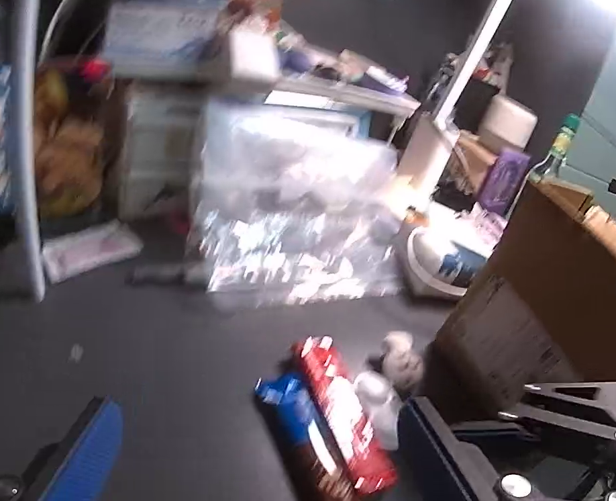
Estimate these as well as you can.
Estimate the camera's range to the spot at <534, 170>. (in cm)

56.5 centimetres

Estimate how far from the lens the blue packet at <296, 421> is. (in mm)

241 millimetres

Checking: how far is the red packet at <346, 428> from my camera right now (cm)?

24.5 centimetres

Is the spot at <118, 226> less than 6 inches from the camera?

No

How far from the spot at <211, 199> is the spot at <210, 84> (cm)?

10.4 centimetres

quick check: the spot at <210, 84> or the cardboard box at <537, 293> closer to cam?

The cardboard box at <537, 293>

